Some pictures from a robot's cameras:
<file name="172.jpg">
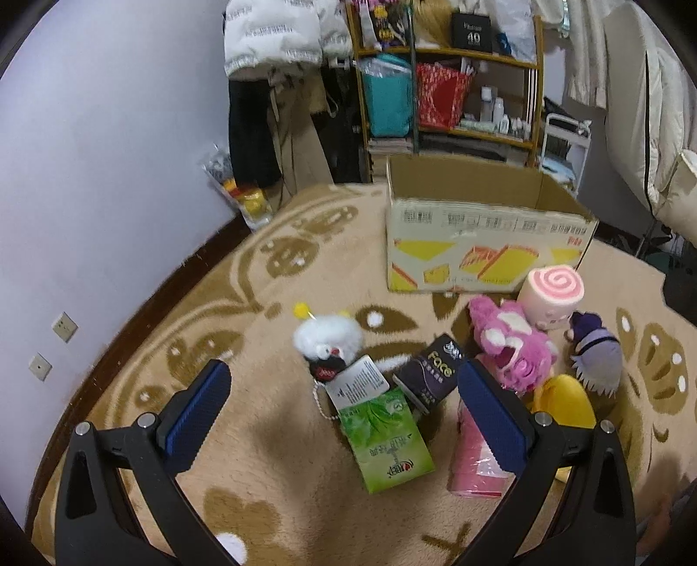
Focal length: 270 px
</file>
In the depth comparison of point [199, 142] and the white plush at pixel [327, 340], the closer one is the white plush at pixel [327, 340].
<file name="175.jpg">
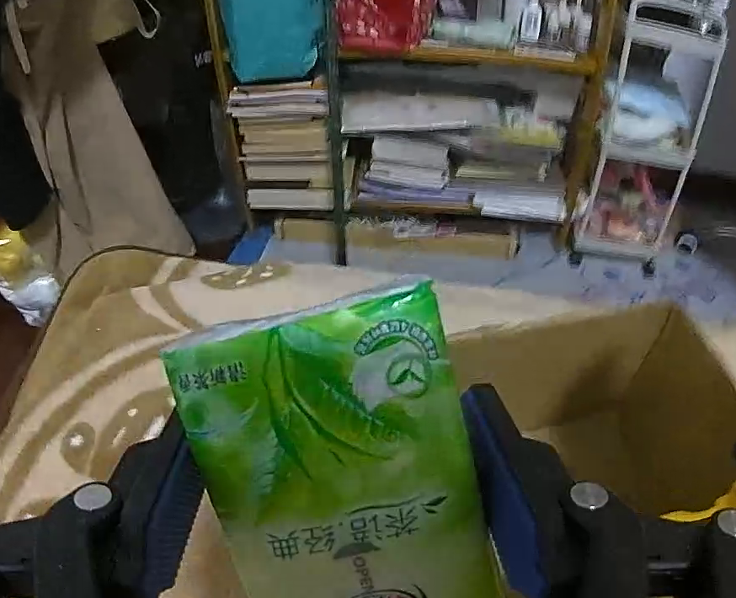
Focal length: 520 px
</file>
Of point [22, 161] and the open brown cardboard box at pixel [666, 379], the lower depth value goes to the open brown cardboard box at pixel [666, 379].
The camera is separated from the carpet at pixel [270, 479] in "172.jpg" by 0.18 m.
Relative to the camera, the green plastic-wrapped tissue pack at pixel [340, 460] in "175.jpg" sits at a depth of 0.09 m.
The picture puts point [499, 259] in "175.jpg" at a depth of 1.06 m.
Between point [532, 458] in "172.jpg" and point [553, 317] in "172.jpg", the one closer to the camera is point [532, 458] in "172.jpg".
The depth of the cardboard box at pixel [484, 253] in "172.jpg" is 0.24 m.
